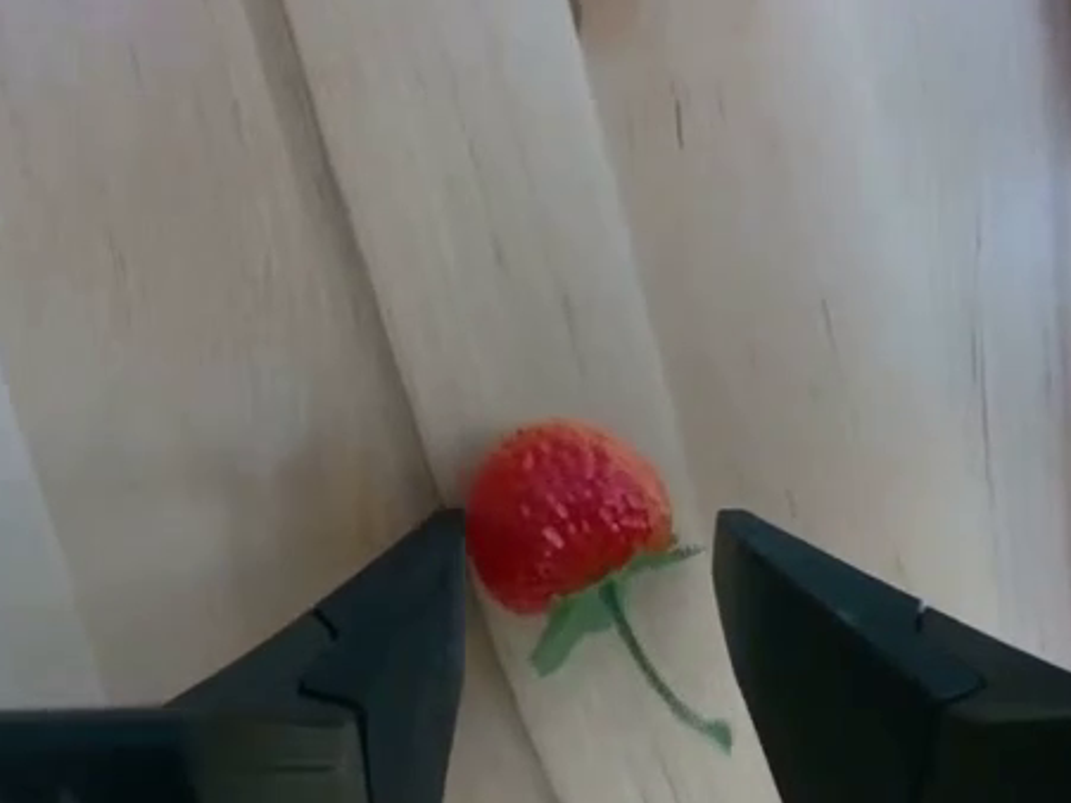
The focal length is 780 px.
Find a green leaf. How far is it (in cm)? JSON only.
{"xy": [580, 616], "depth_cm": 11.4}
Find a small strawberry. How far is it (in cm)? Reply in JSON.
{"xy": [571, 516], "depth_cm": 10.3}
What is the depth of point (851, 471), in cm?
11.9
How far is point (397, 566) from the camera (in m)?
0.084
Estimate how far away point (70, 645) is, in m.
0.105
